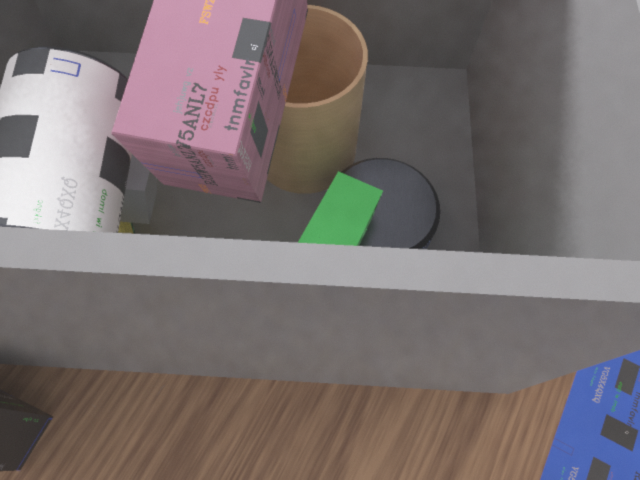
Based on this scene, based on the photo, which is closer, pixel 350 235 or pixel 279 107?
pixel 279 107

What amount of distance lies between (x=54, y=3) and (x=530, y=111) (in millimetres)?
386

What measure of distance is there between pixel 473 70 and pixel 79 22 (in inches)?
13.59

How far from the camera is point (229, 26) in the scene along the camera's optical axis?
243mm

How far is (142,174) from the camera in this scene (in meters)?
0.343

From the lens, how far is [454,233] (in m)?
0.400

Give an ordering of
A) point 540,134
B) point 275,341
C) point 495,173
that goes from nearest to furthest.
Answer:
point 275,341 < point 540,134 < point 495,173

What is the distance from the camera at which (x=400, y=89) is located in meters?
0.455

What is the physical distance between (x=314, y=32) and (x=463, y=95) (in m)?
0.161

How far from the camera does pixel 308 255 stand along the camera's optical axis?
0.520 ft

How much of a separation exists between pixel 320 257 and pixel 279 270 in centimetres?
1.3

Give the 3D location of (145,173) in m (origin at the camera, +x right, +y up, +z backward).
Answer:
(-0.119, 0.045, -0.344)

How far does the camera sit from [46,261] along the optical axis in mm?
157

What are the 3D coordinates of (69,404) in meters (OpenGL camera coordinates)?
(-0.173, -0.114, -0.350)

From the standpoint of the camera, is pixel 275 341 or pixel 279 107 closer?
pixel 275 341

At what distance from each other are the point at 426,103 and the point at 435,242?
0.440 ft

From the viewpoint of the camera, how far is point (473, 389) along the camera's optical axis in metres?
0.344

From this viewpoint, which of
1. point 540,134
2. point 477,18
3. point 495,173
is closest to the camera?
point 540,134

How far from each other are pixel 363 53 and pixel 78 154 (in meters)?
0.184

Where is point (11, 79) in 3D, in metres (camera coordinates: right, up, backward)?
(-0.166, 0.086, -0.272)

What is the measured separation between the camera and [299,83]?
1.356ft

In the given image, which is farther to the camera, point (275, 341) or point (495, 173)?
point (495, 173)

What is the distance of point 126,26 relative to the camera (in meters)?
0.441
